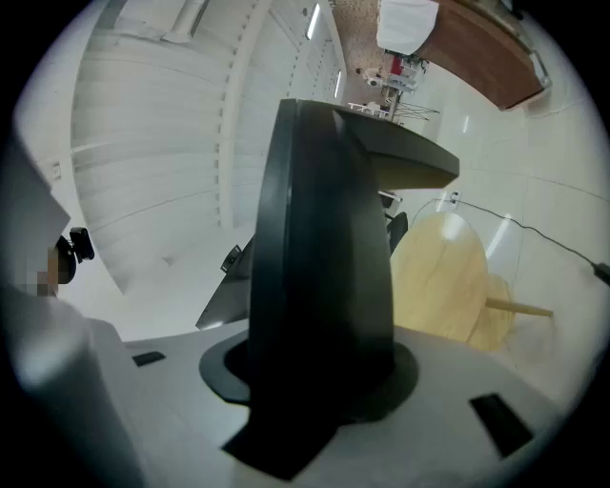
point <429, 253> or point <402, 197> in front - Point <429, 253>
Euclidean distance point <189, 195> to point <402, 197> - 3.3 metres
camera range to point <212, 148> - 1.5 metres
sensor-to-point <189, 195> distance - 1.5 metres
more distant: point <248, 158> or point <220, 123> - Point <248, 158>
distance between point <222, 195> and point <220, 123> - 1.0 metres
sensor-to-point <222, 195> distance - 1.9 metres
